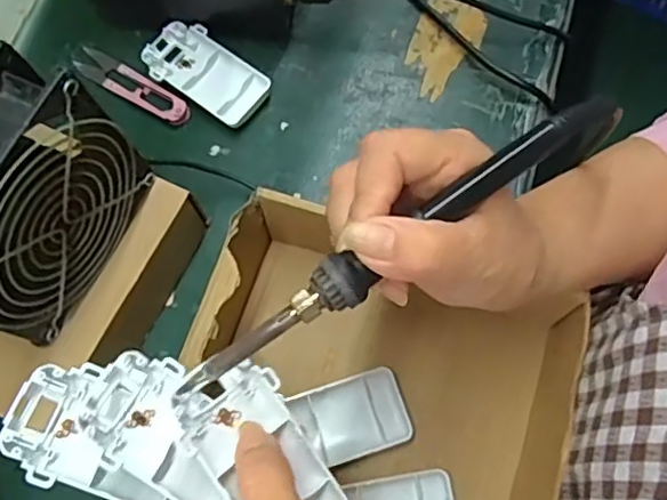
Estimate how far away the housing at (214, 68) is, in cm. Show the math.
Opposite edges: (157, 35), (255, 112)
True size across the view ~ 9.1 cm
Apparent size = sqrt((255 - 157)**2 + (112 - 35)**2) = 125 px
Focal length ~ 660 px
Distance from the camera = focal length * true size / apparent size = 660 * 9.1 / 125 = 48.0 cm
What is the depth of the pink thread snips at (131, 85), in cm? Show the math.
Opposite edges: (74, 59), (185, 122)
True size across the view ~ 9.5 cm
Apparent size = sqrt((185 - 74)**2 + (122 - 59)**2) = 128 px
Distance from the camera = focal length * true size / apparent size = 660 * 9.5 / 128 = 49.0 cm
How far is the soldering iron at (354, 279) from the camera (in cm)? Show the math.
Opposite edges: (179, 387), (616, 102)
True size across the view ~ 20.9 cm
Apparent size = sqrt((616 - 179)**2 + (387 - 102)**2) = 522 px
Distance from the camera = focal length * true size / apparent size = 660 * 20.9 / 522 = 26.4 cm
